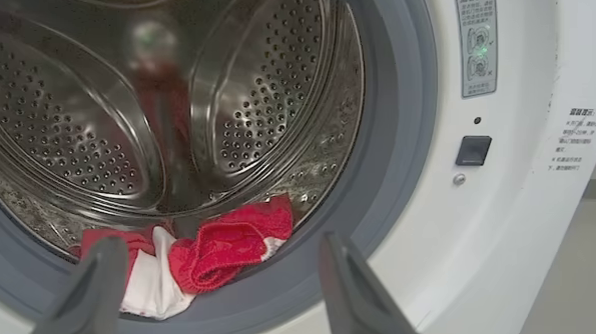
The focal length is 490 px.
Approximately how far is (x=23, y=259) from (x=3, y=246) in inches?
0.88

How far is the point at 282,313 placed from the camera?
0.389 metres

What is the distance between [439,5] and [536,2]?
62 millimetres

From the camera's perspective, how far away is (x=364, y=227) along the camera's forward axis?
0.378m

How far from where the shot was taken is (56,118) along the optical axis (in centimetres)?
63.7

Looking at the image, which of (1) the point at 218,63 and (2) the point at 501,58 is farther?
(1) the point at 218,63

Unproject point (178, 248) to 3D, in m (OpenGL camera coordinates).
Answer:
(-0.107, -0.075, -0.426)

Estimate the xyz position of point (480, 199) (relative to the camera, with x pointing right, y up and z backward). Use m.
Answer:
(0.140, -0.027, -0.400)

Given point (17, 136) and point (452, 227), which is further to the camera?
point (17, 136)

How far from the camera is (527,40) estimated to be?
1.146 ft

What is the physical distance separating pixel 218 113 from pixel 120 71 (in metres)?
0.144

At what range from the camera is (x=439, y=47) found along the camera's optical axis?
0.338m

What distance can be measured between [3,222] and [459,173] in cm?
34.1

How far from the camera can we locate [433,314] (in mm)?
415

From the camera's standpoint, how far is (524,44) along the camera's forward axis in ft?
1.151

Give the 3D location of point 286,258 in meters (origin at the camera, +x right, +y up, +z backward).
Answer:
(-0.010, -0.080, -0.415)

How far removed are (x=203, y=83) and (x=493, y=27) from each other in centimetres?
40.6

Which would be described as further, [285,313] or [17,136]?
[17,136]

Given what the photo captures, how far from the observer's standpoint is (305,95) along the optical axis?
688 mm

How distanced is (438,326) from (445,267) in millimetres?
52

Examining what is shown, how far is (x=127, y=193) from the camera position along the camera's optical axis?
702 millimetres
